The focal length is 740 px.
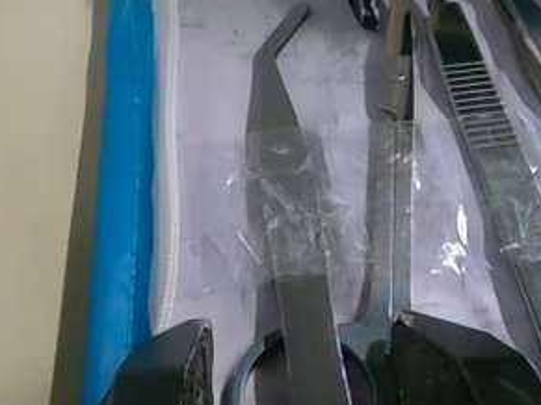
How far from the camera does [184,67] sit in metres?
0.150

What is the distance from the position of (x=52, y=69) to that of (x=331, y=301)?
0.086 metres

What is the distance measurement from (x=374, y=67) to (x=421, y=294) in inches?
2.11

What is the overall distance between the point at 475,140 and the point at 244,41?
5.2 centimetres

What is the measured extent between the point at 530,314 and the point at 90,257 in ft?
0.234

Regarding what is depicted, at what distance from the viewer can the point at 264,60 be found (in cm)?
14.9

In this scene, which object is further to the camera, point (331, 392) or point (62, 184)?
point (62, 184)

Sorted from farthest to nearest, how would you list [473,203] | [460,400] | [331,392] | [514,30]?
[514,30], [473,203], [331,392], [460,400]

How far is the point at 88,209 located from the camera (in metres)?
0.131

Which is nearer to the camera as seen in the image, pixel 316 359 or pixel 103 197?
pixel 316 359

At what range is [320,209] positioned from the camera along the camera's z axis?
12.3 centimetres

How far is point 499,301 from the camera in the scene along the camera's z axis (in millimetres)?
112

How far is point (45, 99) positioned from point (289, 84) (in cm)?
5.1

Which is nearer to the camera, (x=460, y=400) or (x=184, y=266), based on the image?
(x=460, y=400)

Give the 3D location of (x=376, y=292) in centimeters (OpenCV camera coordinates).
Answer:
(1.6, 1.4, 11.1)

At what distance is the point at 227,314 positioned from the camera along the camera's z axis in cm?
11.2

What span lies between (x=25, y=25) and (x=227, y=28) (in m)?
0.049

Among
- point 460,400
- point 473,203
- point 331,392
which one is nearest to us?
point 460,400

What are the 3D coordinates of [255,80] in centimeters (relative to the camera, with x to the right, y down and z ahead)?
(-0.3, -2.4, 14.6)

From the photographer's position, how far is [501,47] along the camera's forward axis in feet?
0.500

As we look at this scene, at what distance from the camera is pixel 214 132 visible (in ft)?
0.451

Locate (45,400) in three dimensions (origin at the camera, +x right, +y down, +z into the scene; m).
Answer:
(-0.034, 0.030, 0.107)

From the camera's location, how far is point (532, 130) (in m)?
0.135
